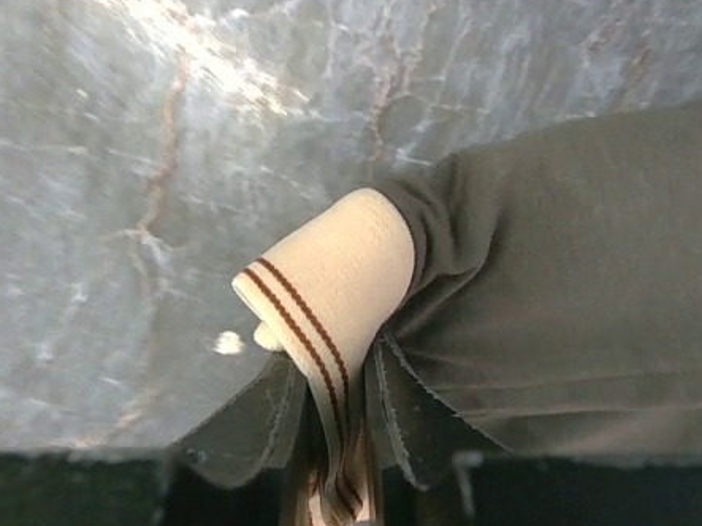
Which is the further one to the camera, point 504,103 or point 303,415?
point 504,103

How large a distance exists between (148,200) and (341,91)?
0.174 feet

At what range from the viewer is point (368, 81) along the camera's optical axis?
135 mm

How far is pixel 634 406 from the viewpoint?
14.8cm

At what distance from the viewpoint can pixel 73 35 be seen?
0.443 ft

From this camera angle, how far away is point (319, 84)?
136mm

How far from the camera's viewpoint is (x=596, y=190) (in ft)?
0.446

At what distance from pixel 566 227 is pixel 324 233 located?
0.055 meters

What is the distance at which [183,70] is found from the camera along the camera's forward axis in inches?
5.37

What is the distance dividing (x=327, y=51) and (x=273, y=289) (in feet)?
0.176

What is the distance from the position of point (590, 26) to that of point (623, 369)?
0.078 m

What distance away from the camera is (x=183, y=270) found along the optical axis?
0.154 m

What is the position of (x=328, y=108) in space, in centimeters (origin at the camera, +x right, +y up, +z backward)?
(-0.5, 3.4, -13.8)

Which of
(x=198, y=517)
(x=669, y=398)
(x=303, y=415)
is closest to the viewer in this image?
(x=198, y=517)

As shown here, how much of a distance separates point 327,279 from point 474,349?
4.7 cm

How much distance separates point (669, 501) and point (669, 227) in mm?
119

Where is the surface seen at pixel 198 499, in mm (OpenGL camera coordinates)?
(-10, -16, -41)

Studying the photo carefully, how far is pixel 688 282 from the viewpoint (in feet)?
0.459

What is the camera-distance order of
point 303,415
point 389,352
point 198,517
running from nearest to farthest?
point 198,517 → point 303,415 → point 389,352

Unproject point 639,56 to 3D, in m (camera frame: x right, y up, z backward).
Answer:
(0.061, 0.044, -0.130)

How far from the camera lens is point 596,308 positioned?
0.142 m

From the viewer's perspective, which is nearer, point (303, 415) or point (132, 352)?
point (303, 415)
